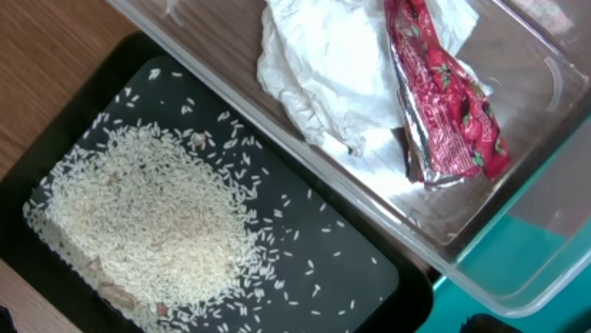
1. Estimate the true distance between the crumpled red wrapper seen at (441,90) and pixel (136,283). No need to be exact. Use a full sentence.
The straight-line distance between the crumpled red wrapper seen at (441,90) and pixel (136,283) is 0.25 meters.
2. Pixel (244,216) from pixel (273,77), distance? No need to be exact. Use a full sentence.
As the crow flies, pixel (244,216) to pixel (273,77) is 0.10 meters.
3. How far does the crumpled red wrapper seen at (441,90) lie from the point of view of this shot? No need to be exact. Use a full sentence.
In camera coordinates, the crumpled red wrapper seen at (441,90) has a depth of 0.30 meters.
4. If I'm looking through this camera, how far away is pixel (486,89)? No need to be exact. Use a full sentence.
Seen from the camera, pixel (486,89) lies at a depth of 0.35 meters.
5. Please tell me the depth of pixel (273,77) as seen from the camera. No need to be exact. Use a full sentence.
In this image, the depth of pixel (273,77) is roughly 0.32 meters.
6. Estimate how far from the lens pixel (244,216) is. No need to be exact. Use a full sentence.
The z-distance from the camera to pixel (244,216) is 0.34 meters.
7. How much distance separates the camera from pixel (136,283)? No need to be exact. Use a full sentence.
In this image, the depth of pixel (136,283) is roughly 0.34 meters.
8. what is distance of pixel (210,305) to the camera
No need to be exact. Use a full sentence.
Along the camera's viewing axis, pixel (210,305) is 0.34 meters out.
